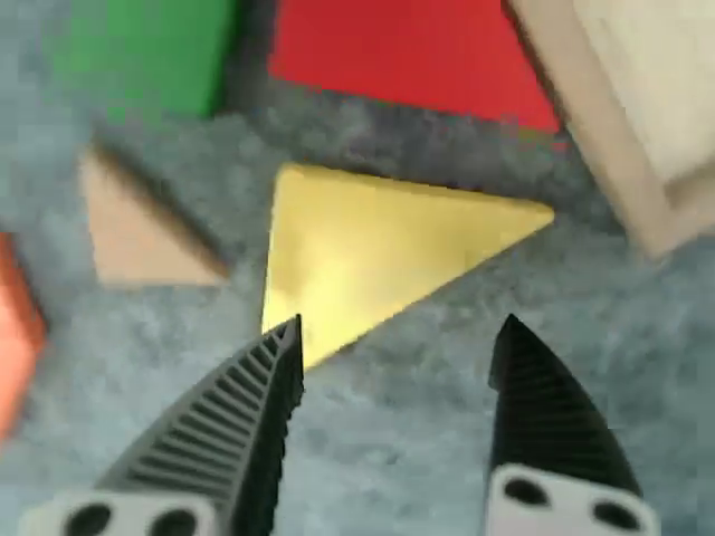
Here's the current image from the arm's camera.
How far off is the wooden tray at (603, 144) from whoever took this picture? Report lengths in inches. 4.7 inches
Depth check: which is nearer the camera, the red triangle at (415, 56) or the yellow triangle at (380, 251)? The red triangle
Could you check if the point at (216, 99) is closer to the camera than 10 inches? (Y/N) Y
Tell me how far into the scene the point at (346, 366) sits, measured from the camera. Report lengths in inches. 6.1 inches
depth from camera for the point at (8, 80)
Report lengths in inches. 4.9 inches
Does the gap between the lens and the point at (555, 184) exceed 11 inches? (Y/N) N
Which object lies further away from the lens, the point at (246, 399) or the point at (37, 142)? The point at (37, 142)
